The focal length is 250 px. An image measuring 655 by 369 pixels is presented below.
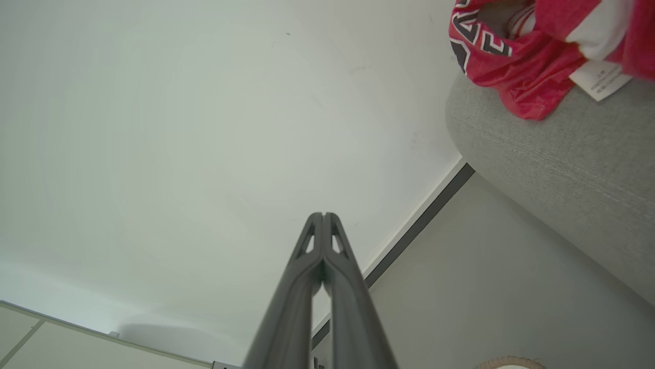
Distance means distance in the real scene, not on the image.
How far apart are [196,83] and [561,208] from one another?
2.137 ft

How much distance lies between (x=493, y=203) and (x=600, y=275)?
0.256 m

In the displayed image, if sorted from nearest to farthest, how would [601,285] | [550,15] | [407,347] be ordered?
[550,15] → [601,285] → [407,347]

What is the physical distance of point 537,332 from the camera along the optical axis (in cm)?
42.0

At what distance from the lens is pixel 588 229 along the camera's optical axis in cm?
19.6

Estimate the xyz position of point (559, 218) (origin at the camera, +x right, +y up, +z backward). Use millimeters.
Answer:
(222, -12, -231)

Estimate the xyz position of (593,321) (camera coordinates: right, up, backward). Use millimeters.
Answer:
(410, -178, -360)

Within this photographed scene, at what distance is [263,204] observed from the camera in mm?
702

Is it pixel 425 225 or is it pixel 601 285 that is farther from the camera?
pixel 425 225

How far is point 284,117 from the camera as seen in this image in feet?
1.926

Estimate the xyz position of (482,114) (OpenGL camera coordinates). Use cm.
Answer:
(18.4, 10.8, -29.0)

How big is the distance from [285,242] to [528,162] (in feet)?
2.120

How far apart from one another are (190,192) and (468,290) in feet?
2.424

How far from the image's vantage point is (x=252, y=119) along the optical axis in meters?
0.586

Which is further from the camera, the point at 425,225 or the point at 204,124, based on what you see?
the point at 425,225

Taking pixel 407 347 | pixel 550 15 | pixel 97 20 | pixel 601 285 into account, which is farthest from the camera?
pixel 407 347

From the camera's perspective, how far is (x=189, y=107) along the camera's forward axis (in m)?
0.564

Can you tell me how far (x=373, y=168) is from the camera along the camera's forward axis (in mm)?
665

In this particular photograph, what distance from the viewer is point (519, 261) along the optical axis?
49.7 cm

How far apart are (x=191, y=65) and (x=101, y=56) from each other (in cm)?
18.8

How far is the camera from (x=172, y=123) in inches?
22.79

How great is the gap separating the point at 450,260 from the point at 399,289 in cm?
19.6
